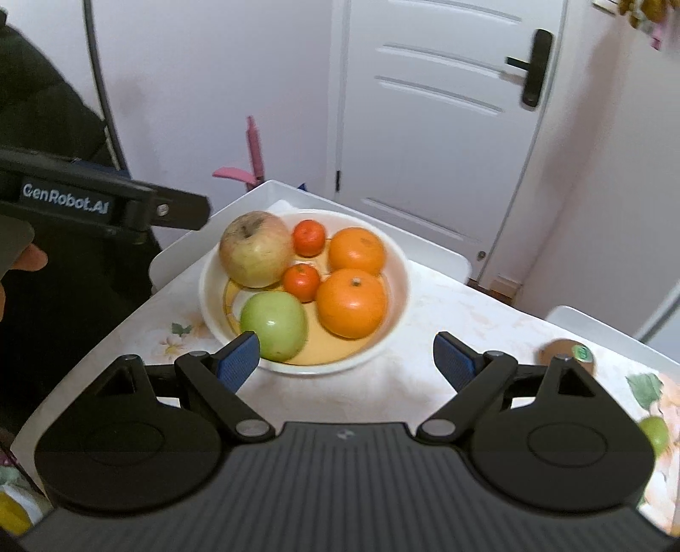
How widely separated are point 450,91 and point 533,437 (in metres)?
1.148

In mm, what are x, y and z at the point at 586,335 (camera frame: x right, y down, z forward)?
(269, 83, 268)

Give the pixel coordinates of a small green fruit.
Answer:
[655,433]

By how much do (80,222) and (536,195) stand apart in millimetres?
1230

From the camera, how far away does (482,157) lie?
3.377ft

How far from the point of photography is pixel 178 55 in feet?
1.857

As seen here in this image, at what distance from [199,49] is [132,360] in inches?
32.67

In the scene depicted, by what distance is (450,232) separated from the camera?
4.262 ft

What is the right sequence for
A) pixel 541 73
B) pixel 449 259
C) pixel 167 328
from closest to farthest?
pixel 167 328 < pixel 449 259 < pixel 541 73

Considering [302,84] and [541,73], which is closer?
[541,73]

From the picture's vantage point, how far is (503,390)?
7.1 centimetres

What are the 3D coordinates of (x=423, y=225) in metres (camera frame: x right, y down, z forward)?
(0.346, -0.158, 1.348)

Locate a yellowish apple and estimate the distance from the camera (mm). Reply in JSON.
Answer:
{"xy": [256, 249], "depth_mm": 264}

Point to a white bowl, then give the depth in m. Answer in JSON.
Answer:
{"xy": [398, 272], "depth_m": 0.307}

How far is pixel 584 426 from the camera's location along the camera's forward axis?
0.046 meters

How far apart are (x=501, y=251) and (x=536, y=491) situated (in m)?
1.336

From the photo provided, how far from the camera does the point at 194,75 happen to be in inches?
25.18

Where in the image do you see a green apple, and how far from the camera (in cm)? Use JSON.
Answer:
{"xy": [274, 325], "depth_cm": 22.5}

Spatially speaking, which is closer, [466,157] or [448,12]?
[448,12]

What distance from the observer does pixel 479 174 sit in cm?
107.4

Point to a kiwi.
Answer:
(569, 350)

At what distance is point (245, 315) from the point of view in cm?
23.0
